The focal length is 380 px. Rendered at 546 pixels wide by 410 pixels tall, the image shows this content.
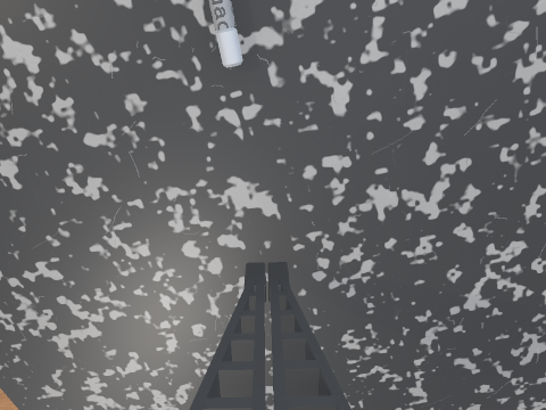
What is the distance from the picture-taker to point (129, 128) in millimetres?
146

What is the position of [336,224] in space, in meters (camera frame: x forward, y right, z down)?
(0.164, 0.027, 0.008)

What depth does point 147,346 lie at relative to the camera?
19.5 centimetres

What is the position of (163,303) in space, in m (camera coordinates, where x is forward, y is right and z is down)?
(0.183, -0.053, 0.047)

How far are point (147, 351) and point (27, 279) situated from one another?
67 mm

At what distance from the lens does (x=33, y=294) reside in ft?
0.591

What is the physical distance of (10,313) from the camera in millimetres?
185

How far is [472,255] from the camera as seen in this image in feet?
0.562

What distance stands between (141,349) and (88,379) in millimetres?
39

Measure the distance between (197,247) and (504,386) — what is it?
0.586 feet

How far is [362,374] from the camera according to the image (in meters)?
0.203

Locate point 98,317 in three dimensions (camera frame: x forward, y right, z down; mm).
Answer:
(186, -85, 55)

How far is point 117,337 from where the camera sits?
0.192 meters

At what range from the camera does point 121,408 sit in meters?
0.215

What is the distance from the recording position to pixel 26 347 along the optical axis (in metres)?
0.195

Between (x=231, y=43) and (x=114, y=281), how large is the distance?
0.388 ft
